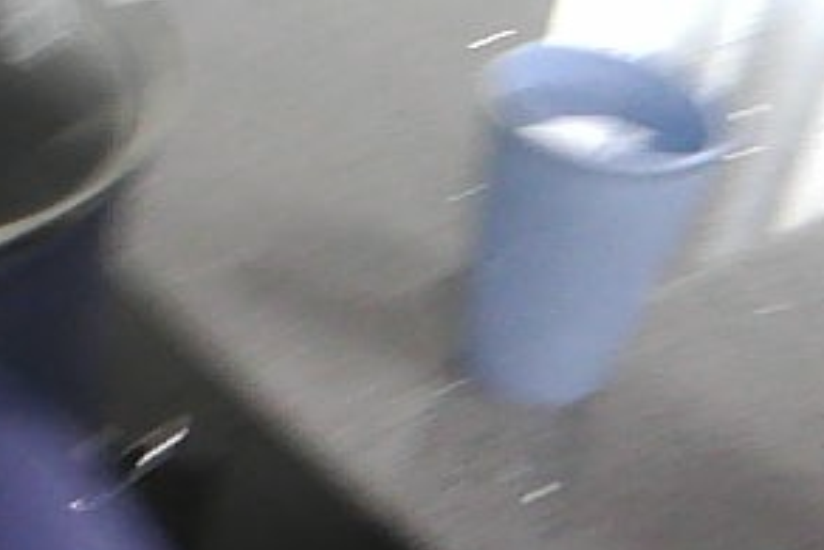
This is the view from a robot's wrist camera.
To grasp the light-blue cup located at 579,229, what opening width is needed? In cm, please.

6.7 cm.

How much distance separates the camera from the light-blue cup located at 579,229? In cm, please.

44.3 cm.

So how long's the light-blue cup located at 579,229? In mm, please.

122 mm.

